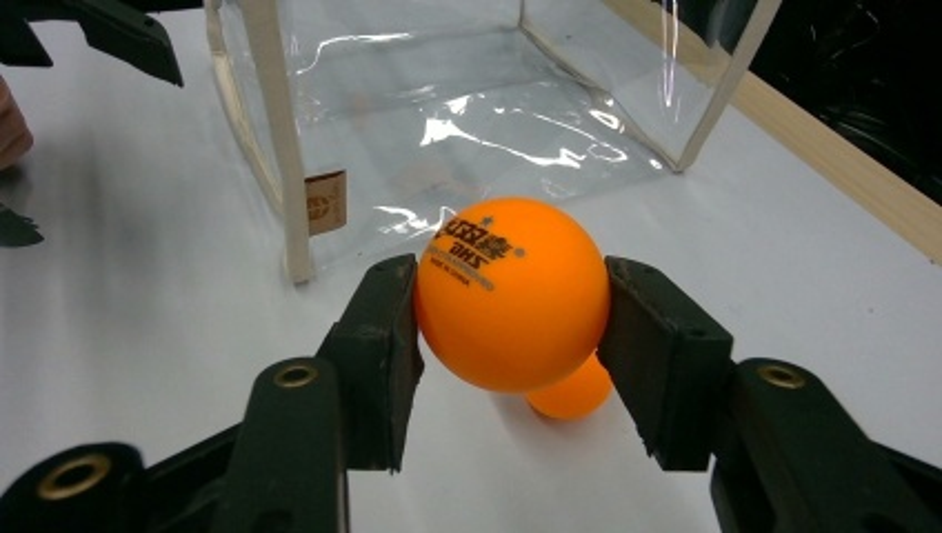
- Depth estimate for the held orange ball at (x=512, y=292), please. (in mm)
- 70 mm
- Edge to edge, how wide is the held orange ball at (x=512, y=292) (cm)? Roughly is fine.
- 3 cm
